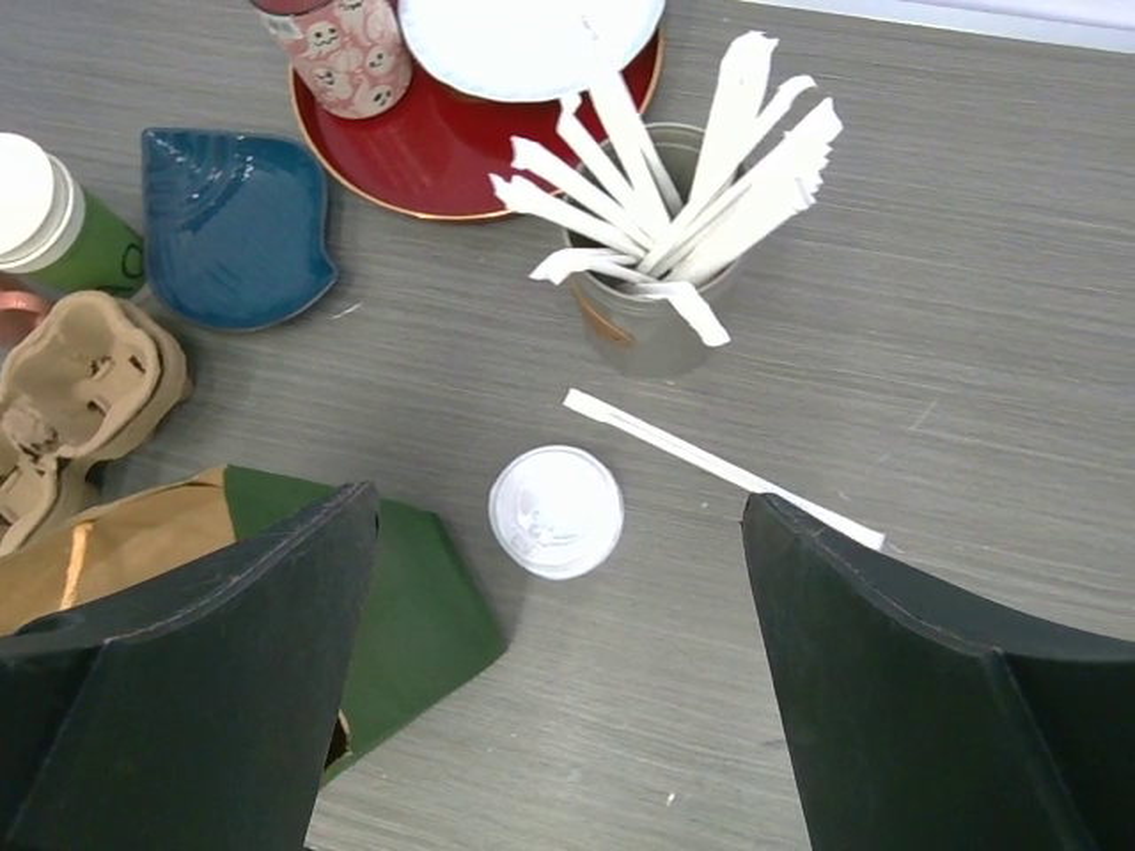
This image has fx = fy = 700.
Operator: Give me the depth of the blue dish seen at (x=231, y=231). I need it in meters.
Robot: 0.557 meters or so.
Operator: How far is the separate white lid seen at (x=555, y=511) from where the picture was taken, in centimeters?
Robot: That's 46.9 centimeters.
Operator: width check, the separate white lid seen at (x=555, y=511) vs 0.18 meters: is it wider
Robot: no
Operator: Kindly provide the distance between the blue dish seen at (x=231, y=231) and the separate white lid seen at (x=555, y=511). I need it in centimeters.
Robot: 35.1 centimeters or so.
